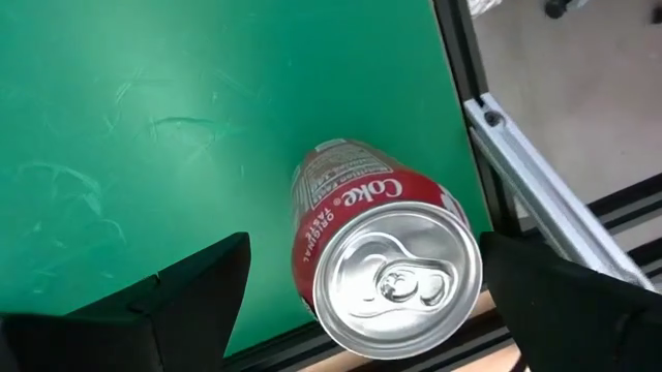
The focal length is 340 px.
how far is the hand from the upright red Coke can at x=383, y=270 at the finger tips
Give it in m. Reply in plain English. Distance from the claw tips to the upright red Coke can at x=383, y=270 is estimated at 0.022 meters.
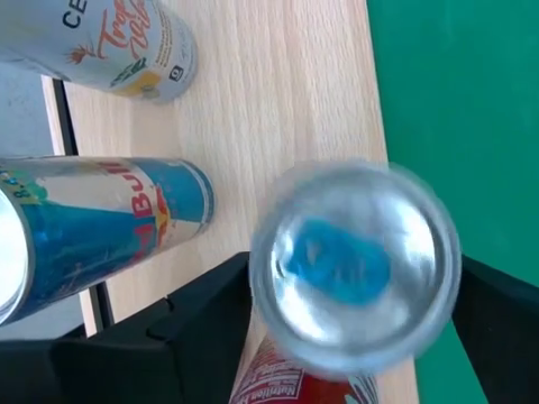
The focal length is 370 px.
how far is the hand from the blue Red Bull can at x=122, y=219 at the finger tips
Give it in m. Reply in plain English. Distance from the claw tips to the blue Red Bull can at x=122, y=219 is estimated at 0.094 meters.
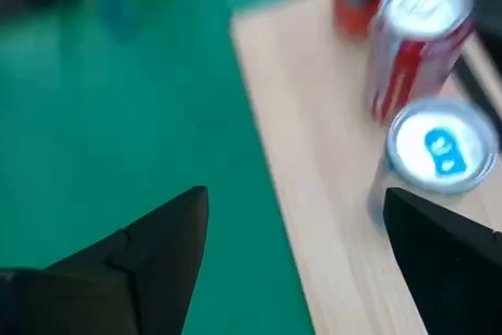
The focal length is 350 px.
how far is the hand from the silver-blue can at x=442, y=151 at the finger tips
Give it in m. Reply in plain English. Distance from the claw tips to the silver-blue can at x=442, y=151 is estimated at 0.113 meters.
